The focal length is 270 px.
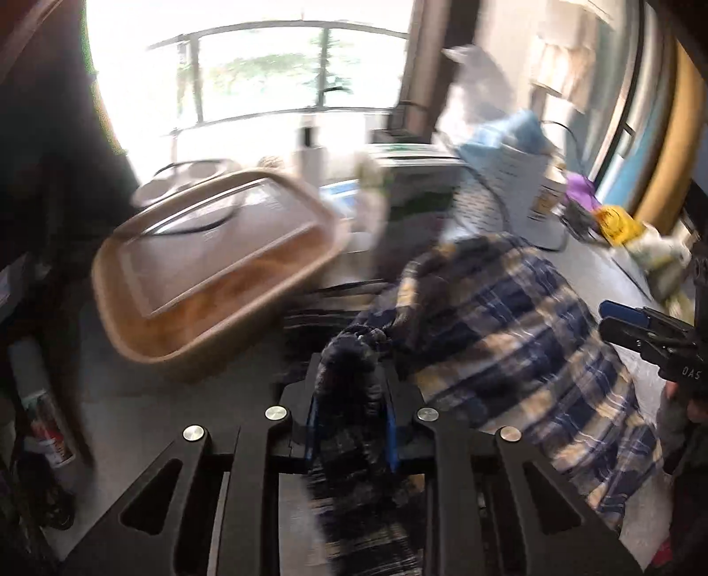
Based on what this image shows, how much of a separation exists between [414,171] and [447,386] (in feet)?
0.385

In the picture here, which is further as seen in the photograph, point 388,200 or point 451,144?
point 451,144

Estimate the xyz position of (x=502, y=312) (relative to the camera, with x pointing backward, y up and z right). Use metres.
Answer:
(-0.130, -0.010, 0.082)

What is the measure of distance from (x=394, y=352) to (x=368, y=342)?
0.014m

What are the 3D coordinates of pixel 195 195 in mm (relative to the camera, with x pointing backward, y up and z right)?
(-157, 68, -108)

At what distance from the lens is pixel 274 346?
0.171 m

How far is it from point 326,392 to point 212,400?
0.091 meters

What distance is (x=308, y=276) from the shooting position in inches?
5.61

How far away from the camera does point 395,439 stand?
0.225 feet

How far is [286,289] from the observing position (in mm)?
134

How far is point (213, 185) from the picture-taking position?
0.545 feet

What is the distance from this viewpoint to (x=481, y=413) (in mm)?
102

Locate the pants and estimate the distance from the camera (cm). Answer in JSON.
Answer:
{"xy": [500, 337], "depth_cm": 12.2}

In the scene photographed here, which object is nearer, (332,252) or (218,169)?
(332,252)

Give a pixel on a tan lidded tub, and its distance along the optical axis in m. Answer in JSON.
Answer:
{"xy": [213, 275], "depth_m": 0.125}

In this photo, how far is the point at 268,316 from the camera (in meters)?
0.144

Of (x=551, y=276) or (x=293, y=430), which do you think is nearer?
(x=293, y=430)

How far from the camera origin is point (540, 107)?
104.2 cm

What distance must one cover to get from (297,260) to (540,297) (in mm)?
147
